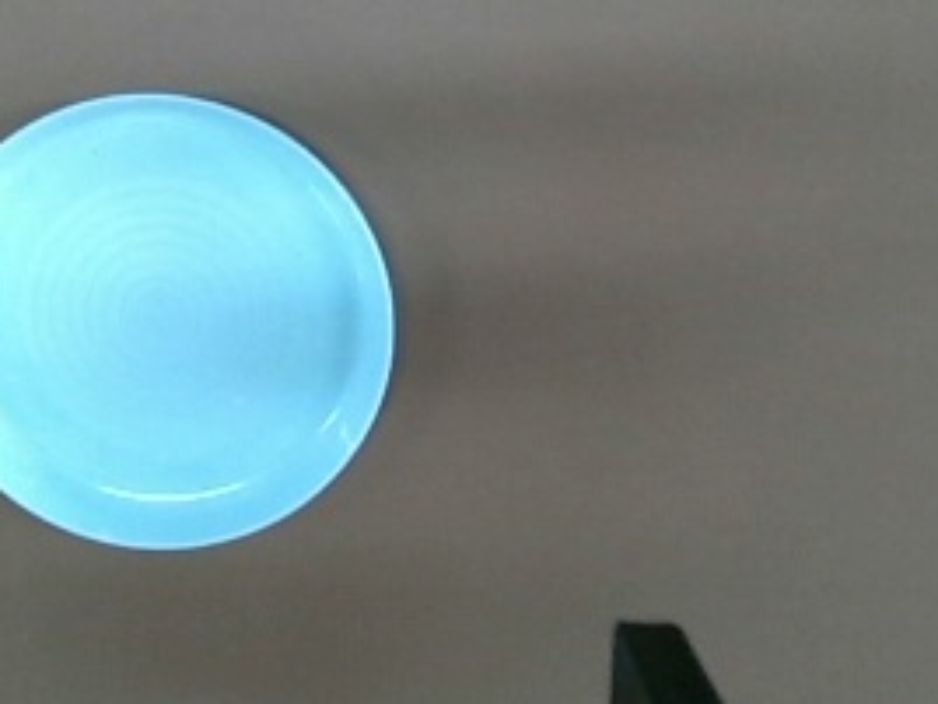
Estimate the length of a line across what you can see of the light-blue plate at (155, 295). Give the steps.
Physical size ≈ 18.0 cm
Edge pixels: (155, 96), (155, 548)
Apparent size = 548 - 96 = 452 px
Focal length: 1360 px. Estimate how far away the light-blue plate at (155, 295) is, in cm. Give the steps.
Distance = focal length * physical size / apparent size = 1360 * 18.0 / 452 = 54.2 cm
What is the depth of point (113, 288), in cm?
53.0
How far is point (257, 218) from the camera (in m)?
0.52
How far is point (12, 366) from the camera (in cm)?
53.3
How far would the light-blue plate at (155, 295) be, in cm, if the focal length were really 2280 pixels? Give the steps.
Distance = focal length * physical size / apparent size = 2280 * 18.0 / 452 = 90.8 cm
